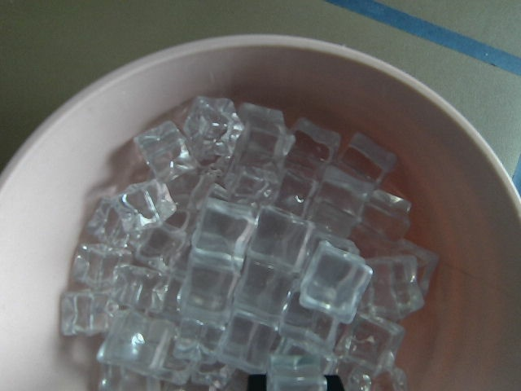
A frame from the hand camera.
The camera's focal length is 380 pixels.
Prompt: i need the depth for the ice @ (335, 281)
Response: The camera is 16.3 cm from the ice @ (335, 281).

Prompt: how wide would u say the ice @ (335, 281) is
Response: Best guess: 2.6 cm.

